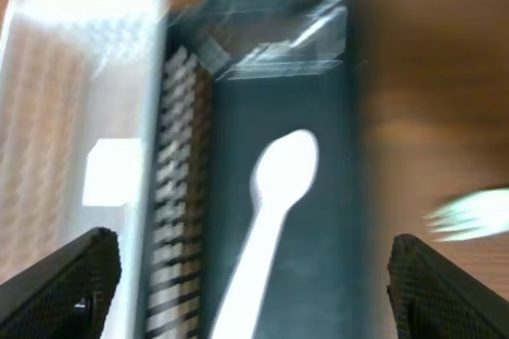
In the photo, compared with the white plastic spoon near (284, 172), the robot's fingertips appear lower.
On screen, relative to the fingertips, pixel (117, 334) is lower.
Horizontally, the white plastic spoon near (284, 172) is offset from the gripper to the right.
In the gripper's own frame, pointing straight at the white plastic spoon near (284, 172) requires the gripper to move down.
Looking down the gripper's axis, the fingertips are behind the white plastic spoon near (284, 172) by 17.9 centimeters.
